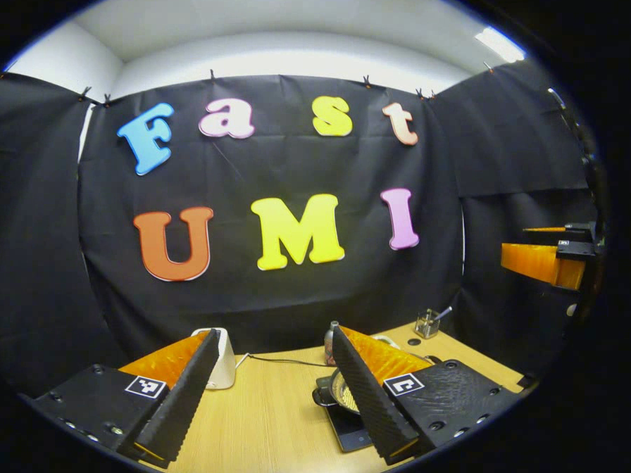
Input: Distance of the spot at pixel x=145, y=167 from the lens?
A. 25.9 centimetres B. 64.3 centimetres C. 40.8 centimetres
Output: B
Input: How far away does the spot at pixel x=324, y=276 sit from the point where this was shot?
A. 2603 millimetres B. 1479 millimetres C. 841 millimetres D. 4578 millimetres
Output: C
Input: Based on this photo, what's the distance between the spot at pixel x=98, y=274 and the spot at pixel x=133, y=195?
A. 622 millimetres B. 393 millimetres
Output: B
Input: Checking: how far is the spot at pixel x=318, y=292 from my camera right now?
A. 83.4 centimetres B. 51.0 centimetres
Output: A
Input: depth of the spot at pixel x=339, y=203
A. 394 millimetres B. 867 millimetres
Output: B
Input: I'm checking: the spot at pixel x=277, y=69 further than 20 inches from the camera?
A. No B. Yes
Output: B
